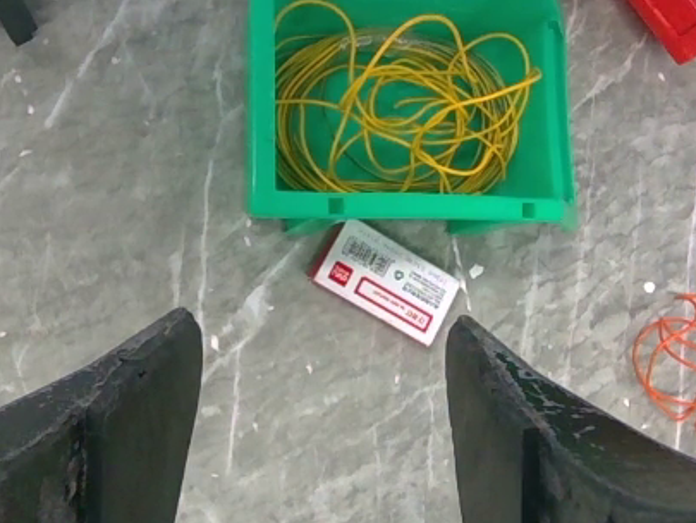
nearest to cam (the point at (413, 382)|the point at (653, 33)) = point at (413, 382)
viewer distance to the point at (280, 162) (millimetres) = 369
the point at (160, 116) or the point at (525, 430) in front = point at (525, 430)
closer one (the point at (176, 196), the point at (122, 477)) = point at (122, 477)
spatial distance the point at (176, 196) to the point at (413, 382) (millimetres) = 154
